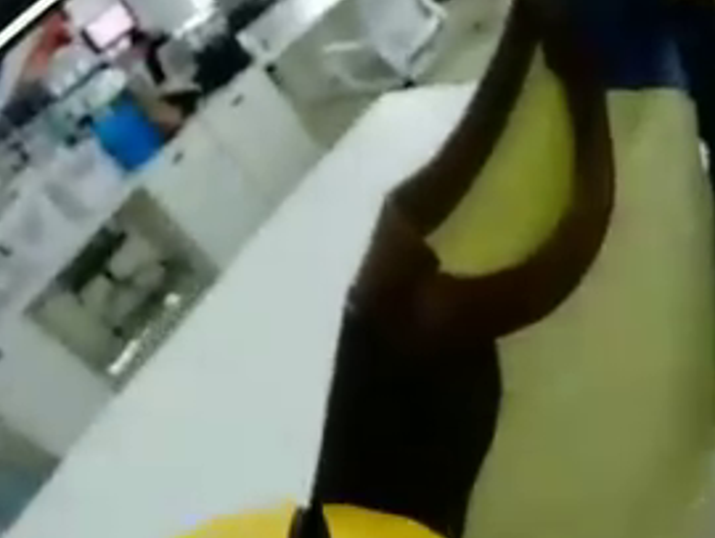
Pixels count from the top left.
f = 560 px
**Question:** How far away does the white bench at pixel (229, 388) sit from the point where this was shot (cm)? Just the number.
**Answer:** 88

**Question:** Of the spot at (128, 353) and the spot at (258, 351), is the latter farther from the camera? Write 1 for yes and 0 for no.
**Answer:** 0

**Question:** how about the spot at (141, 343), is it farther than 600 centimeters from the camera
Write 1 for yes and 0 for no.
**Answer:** 0

